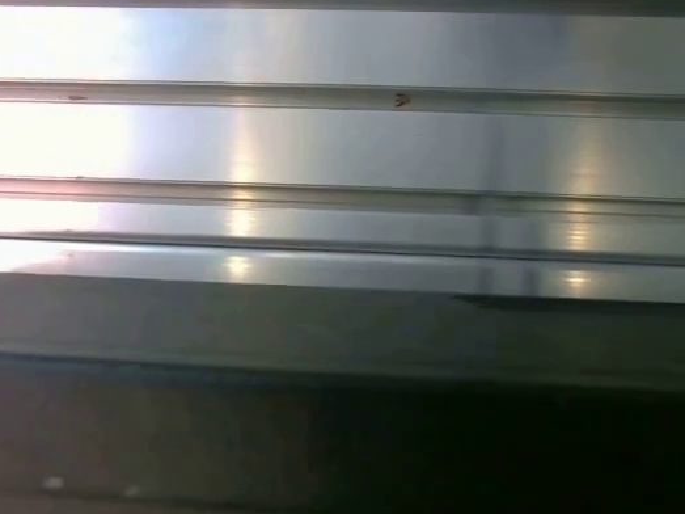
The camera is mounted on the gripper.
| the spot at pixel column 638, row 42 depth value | 20.1 cm |
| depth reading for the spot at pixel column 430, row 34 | 20.8 cm |
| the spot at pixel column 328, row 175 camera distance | 21.3 cm |
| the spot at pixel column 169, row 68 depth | 21.2 cm |
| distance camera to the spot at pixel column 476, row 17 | 20.6 cm |
